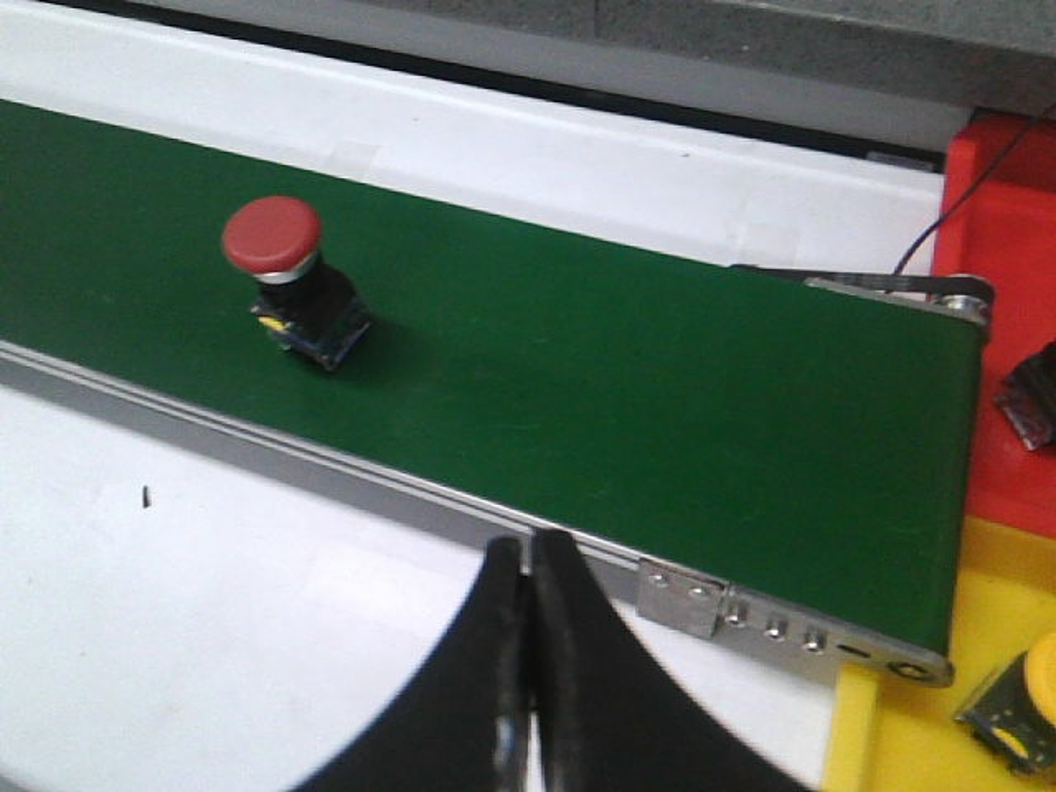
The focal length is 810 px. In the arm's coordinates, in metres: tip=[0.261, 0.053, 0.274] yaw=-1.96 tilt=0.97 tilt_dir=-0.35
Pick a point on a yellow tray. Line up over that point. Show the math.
Yellow tray: pixel (923, 726)
Where the gripper would land: below the image
Error right in the image: about 0.138 m
Error up in the image: about 0.033 m
Image right, in the arm's axes = (cos(yaw), sin(yaw)) = (cos(-1.96), sin(-1.96)) = (-0.379, -0.925)
Image up, in the arm's axes = (-sin(yaw), cos(yaw)) = (0.925, -0.379)
Move = error right * image right + error up * image up = 0.138 * (-0.379, -0.925) + 0.033 * (0.925, -0.379) = (-0.022, -0.140) m
Goal = tip + move = (0.261, 0.053) + (-0.022, -0.140) = (0.239, -0.087) m
Distance to move = sqrt((-0.022)^2 + (-0.140)^2) = 0.142 m
Lined up to begin with (within 0.02 m)? 0.142 >= 0.02, so no
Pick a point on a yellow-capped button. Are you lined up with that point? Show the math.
Yellow-capped button: pixel (1022, 702)
Where the gripper would land: below the image
Error right in the image: about 0.158 m
Error up in the image: about 0.030 m
Image right, in the arm's axes = (cos(yaw), sin(yaw)) = (cos(-1.96), sin(-1.96)) = (-0.379, -0.925)
Image up, in the arm's axes = (-sin(yaw), cos(yaw)) = (0.925, -0.379)
Move = error right * image right + error up * image up = 0.158 * (-0.379, -0.925) + 0.030 * (0.925, -0.379) = (-0.032, -0.158) m
Goal = tip + move = (0.261, 0.053) + (-0.032, -0.158) = (0.229, -0.105) m
Distance to move = sqrt((-0.032)^2 + (-0.158)^2) = 0.161 m
Lined up (within 0.02 m)? 0.161 >= 0.02, so no
